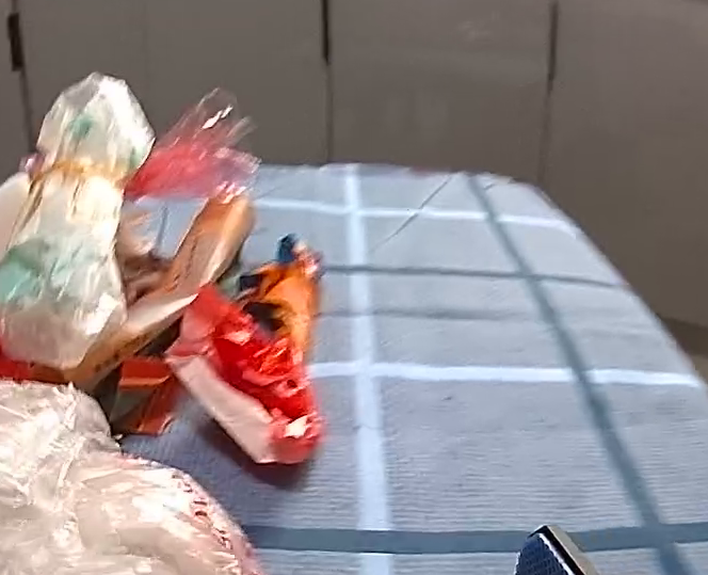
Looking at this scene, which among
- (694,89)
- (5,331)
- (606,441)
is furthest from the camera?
(694,89)

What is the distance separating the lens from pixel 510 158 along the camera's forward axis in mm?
1238

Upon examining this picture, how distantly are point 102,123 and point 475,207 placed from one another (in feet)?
1.016

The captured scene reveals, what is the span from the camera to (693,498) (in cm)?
22.9

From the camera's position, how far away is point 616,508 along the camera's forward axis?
22.6 centimetres

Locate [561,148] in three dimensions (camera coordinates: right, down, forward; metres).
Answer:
(0.400, -0.266, 1.199)

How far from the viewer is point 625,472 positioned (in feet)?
0.803

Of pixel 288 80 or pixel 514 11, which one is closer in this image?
pixel 514 11

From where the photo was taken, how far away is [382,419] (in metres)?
0.273

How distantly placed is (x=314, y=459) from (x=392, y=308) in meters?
0.129

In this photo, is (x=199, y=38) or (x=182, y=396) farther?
(x=199, y=38)

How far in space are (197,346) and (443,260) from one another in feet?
0.672

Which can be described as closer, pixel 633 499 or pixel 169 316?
pixel 633 499

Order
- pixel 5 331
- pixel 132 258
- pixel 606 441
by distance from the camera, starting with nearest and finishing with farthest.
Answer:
pixel 5 331 → pixel 606 441 → pixel 132 258

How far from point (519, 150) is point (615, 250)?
0.272 m

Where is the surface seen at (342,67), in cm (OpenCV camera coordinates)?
(-1.2, -43.6, 126.0)

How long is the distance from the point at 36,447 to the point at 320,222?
0.346 metres

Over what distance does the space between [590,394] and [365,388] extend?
10.7cm

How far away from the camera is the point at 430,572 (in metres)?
0.198

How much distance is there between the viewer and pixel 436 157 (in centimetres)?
128.3

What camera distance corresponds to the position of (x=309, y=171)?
0.554m

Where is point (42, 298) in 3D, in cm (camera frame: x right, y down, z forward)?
(-11.3, 0.2, 22.1)

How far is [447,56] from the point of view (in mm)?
1190
